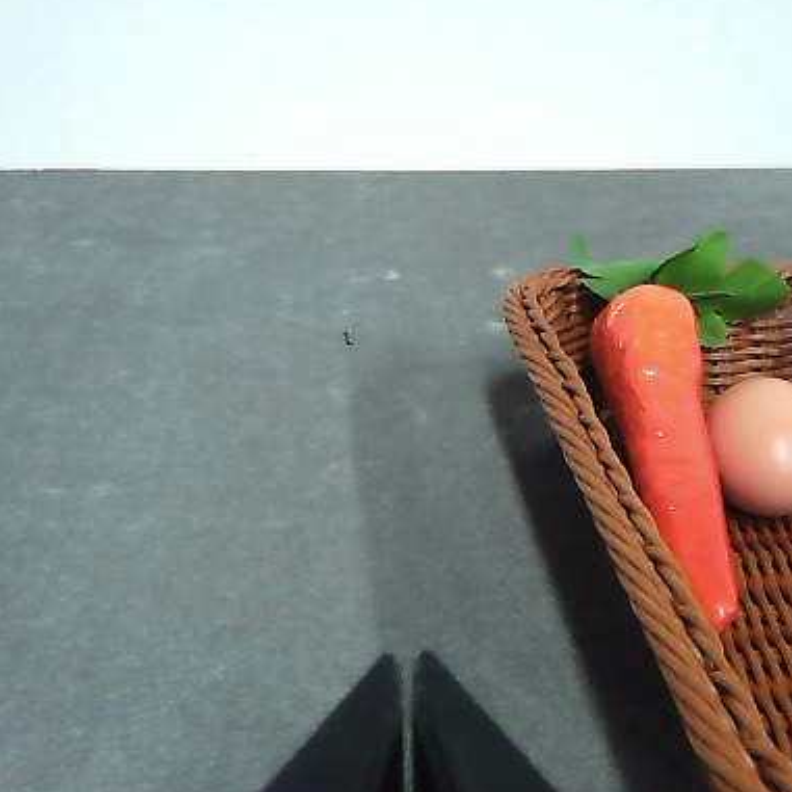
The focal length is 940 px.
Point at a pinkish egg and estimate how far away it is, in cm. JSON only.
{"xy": [774, 439], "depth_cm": 31.6}
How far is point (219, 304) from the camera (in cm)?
50.7
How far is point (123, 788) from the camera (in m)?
0.248
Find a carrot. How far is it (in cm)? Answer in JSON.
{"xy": [645, 335], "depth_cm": 33.6}
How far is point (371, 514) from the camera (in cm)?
35.2
